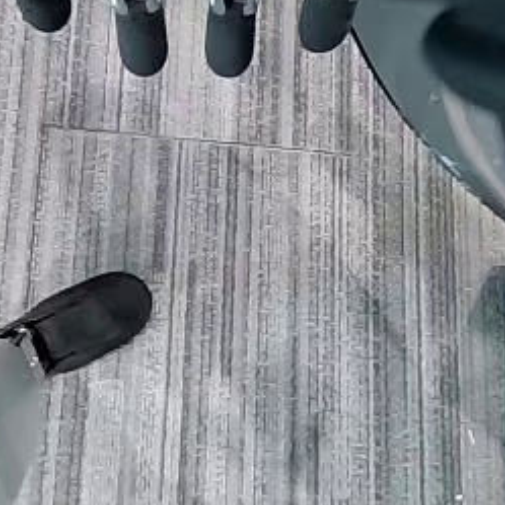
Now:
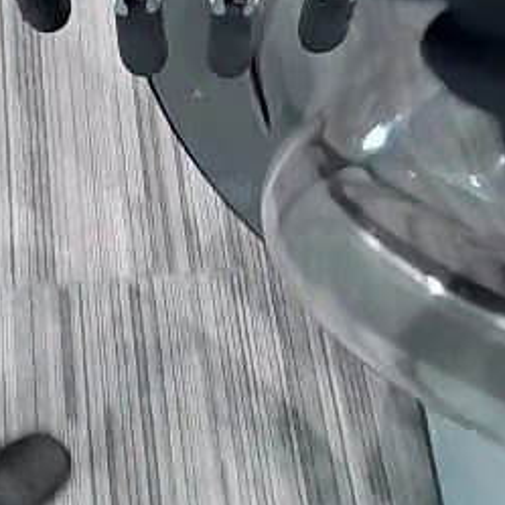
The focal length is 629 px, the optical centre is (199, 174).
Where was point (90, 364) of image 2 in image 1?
[181, 218]
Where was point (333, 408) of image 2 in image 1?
[416, 308]
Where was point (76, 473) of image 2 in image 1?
[155, 316]
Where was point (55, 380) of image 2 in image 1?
[147, 227]
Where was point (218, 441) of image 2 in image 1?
[294, 314]
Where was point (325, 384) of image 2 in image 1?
[412, 282]
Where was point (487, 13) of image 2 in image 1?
on the gripper
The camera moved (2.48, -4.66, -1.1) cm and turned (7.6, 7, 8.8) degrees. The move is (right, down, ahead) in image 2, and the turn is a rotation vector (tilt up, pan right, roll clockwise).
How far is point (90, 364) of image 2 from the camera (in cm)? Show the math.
Same point in image 1: (181, 218)
Lens distortion: small
With the camera's turn undone = (181, 218) rotated by (-7.6, -7, -8.8) degrees = (116, 312)
Shift in y = 312 − 364 = -52 px
Pixels from centre = 312 − 174 = 138 px
Depth = (focal length × move down − pixels from centre × move ahead) ÷ shift = (629 × (-4.66) − 138 × (-1.1)) ÷ (-52) = (-2931.14 − (-151.8)) ÷ (-52) = -2779.34 ÷ (-52) = 53.4 cm
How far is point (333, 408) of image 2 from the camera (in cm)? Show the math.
Same point in image 1: (416, 308)
Lens distortion: small
With the camera's turn undone = (416, 308) rotated by (-7.6, -7, -8.8) degrees = (363, 362)
Shift in y = 362 − 408 = -46 px
Pixels from centre = 362 − 174 = 188 px
Depth = (focal length × move down − pixels from centre × move ahead) ÷ shift = (629 × (-4.66) − 188 × (-1.1)) ÷ (-46) = (-2931.14 − (-206.8)) ÷ (-46) = -2724.34 ÷ (-46) = 59.2 cm
